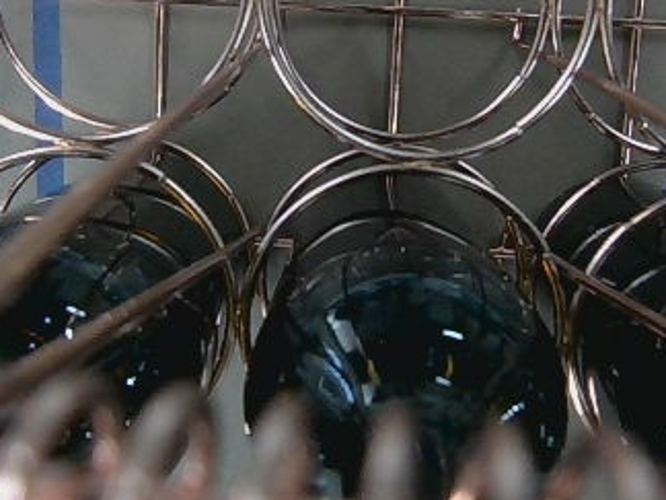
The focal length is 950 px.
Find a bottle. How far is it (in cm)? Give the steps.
Pixel: (414, 319)
Edge pixels: (249, 419), (539, 319)
Span in the image = sqrt((539 - 249)^2 + (419 - 319)^2) = 307 px
Physical span ≈ 6.7 cm
Depth = focal length * physical span / span in the image = 950 * 6.7 / 307 = 20.7 cm
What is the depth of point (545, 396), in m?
0.197
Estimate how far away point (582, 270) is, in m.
0.255
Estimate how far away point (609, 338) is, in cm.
23.6
